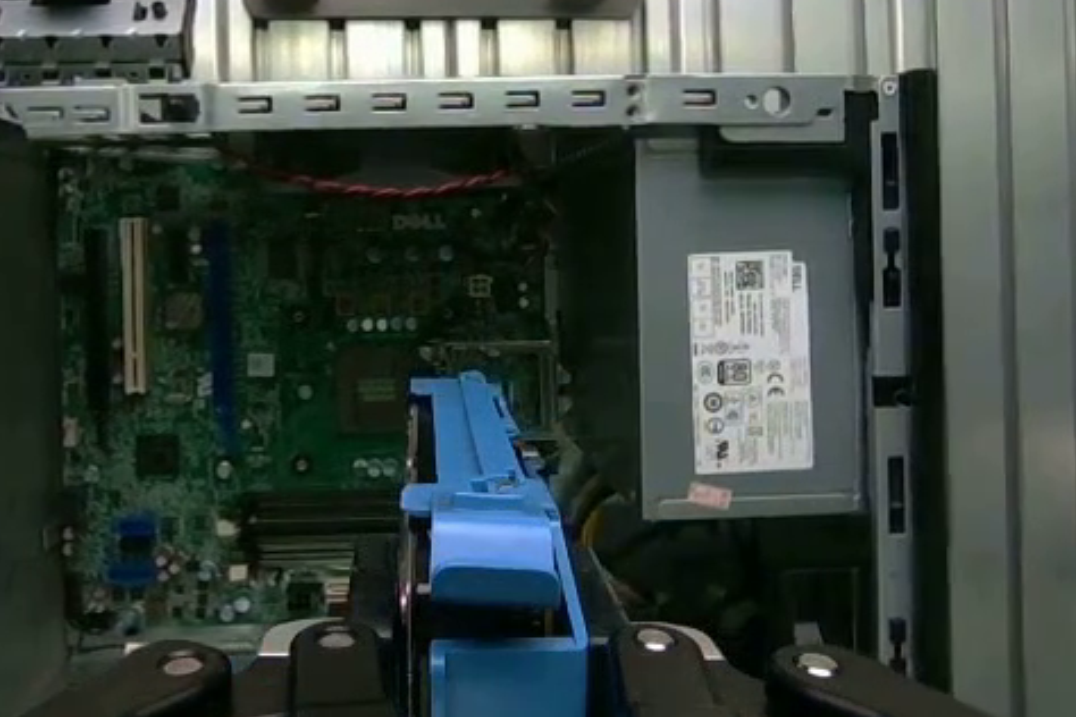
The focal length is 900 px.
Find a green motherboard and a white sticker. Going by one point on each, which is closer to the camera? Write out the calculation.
Green motherboard: pixel (248, 321), depth ≈ 44.9 cm
White sticker: pixel (747, 298), depth ≈ 31.5 cm
Comparison: 31.5 < 44.9
Closer: white sticker
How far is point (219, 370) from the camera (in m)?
0.45
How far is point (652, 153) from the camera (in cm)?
31.4
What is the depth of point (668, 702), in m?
0.10
